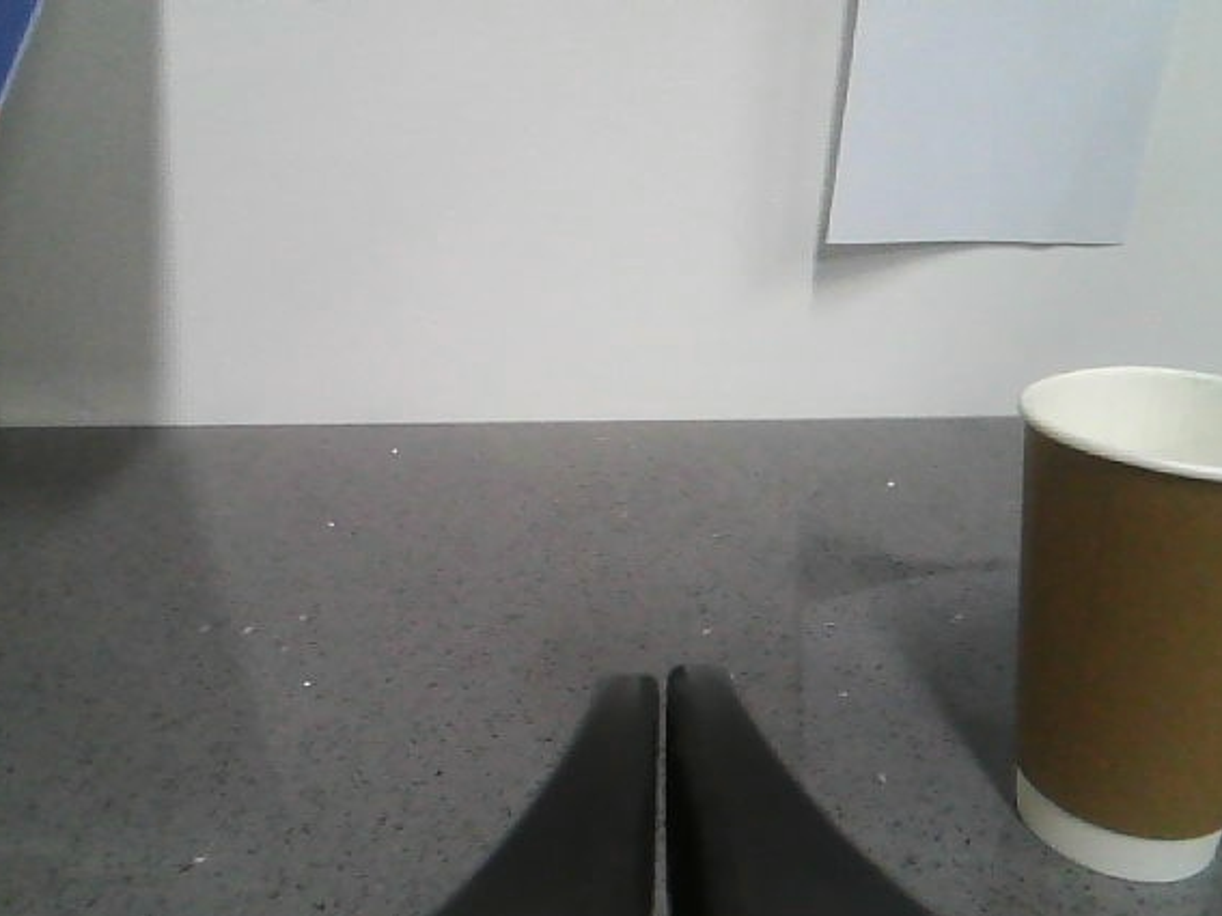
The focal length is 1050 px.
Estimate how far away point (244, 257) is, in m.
0.626
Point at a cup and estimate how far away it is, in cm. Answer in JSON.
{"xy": [1188, 496], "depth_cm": 25.4}
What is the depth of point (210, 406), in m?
0.659
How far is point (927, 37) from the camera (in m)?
0.608
